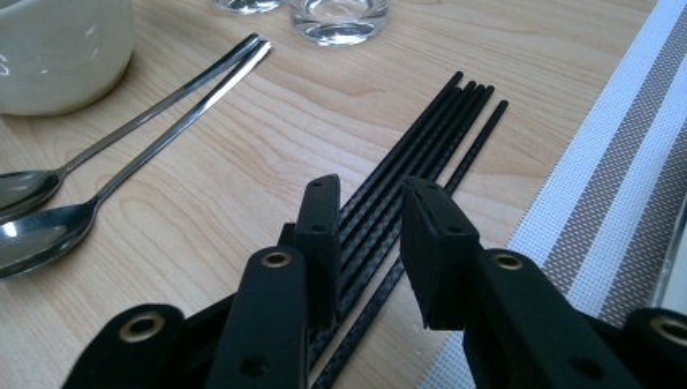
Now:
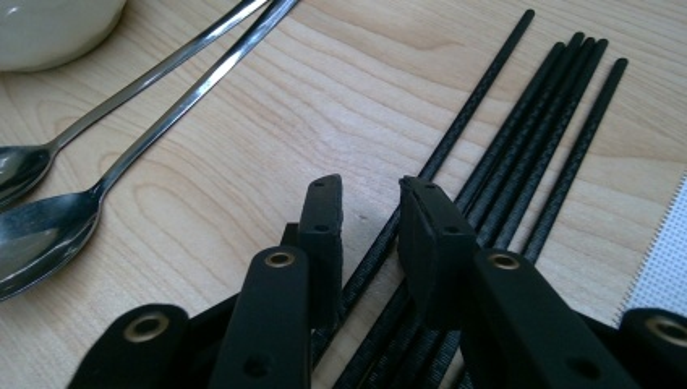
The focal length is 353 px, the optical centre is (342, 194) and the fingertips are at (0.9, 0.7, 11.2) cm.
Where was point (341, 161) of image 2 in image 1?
[280, 179]
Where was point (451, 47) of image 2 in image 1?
[375, 93]
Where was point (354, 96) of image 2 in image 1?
[295, 131]
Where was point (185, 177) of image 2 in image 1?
[161, 192]
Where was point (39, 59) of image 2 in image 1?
[58, 106]
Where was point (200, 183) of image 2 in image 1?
[172, 197]
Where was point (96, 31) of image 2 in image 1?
[103, 85]
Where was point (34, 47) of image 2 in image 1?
[56, 98]
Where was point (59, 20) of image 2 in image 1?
[75, 78]
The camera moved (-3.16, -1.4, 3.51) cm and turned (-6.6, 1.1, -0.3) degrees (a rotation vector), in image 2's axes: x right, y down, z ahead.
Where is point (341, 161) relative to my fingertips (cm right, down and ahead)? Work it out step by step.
Same point in image 1: (280, 179)
Lens distortion: small
With the camera's turn undone = (280, 179) rotated by (6.6, -1.1, 0.3) degrees = (272, 137)
Parallax in x = 272 - 341 = -69 px
Pixels from centre = 272 - 342 = -70 px
Depth = (focal length * move right - pixels from centre * move ahead) / parallax = (353 * (-3.16) - (-70) * 3.51) / (-69) = (-1115.48 - (-245.7)) / (-69) = -869.78 / (-69) = 12.6 cm
Right of the camera = (x - centre x) * depth / focal length = (341 - 342) * 12.6 / 353 = 0.0 cm
Down from the camera = (y - centre y) * depth / focal length = (161 - 194) * 12.6 / 353 = -1.2 cm
From the fingertips = (right, down, depth) - fingertips = (0.0, -1.2, 12.6) - (0.9, 0.7, 11.2) = (-0.9, -1.9, 1.4) cm
Would the fingertips close on that exact spot? no
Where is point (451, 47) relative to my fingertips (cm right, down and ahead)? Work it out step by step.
Same point in image 1: (375, 93)
Lens distortion: small
With the camera's turn undone = (375, 93) rotated by (6.6, -1.1, 0.3) degrees = (370, 48)
Parallax in x = 370 - 451 = -81 px
Pixels from centre = 370 - 342 = 28 px
Depth = (focal length * move right - pixels from centre * move ahead) / parallax = (353 * (-3.16) - 28 * 3.51) / (-81) = (-1115.48 - 98.28) / (-81) = -1213.76 / (-81) = 15.0 cm
Right of the camera = (x - centre x) * depth / focal length = (451 - 342) * 15.0 / 353 = 4.6 cm
Down from the camera = (y - centre y) * depth / focal length = (47 - 194) * 15.0 / 353 = -6.2 cm
From the fingertips = (right, down, depth) - fingertips = (4.6, -6.2, 15.0) - (0.9, 0.7, 11.2) = (3.7, -6.9, 3.8) cm
Would the fingertips close on that exact spot? no
